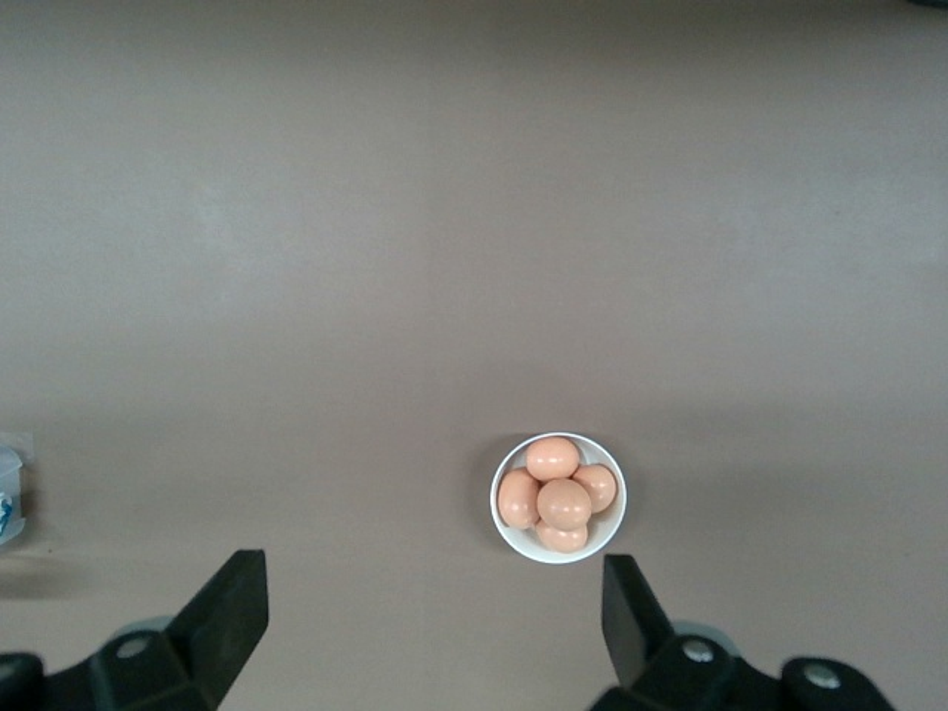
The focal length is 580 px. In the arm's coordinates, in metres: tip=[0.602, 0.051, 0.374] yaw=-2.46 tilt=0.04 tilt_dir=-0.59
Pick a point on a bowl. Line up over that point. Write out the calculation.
Bowl: at (603, 525)
Going straight down, the gripper lands at: (467, 391)
Offset right in the picture: about 0.121 m
Offset up in the picture: about -0.119 m
Picture right, in the arm's axes = (cos(yaw), sin(yaw)) = (cos(-2.46), sin(-2.46)) = (-0.777, -0.630)
Picture up, in the arm's axes = (-sin(yaw), cos(yaw)) = (0.630, -0.777)
Move = offset right * picture right + offset up * picture up = 0.121 * (-0.777, -0.630) + (-0.119) * (0.630, -0.777) = (-0.169, 0.016) m
Target = tip + move = (0.602, 0.051) + (-0.169, 0.016) = (0.433, 0.067) m
Length of the move = sqrt((-0.169)^2 + 0.016^2) = 0.170 m
Lined up before moving (within 0.02 m)? 0.170 >= 0.02, so no
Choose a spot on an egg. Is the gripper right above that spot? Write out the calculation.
Egg: at (519, 489)
Going straight down, the gripper lands at: (467, 391)
Offset right in the picture: about 0.045 m
Offset up in the picture: about -0.081 m
Picture right, in the arm's axes = (cos(yaw), sin(yaw)) = (cos(-2.46), sin(-2.46)) = (-0.777, -0.630)
Picture up, in the arm's axes = (-sin(yaw), cos(yaw)) = (0.630, -0.777)
Move = offset right * picture right + offset up * picture up = 0.045 * (-0.777, -0.630) + (-0.081) * (0.630, -0.777) = (-0.086, 0.035) m
Target = tip + move = (0.602, 0.051) + (-0.086, 0.035) = (0.516, 0.086) m
Length of the move = sqrt((-0.086)^2 + 0.035^2) = 0.093 m
Lined up (within 0.02 m)? 0.093 >= 0.02, so no
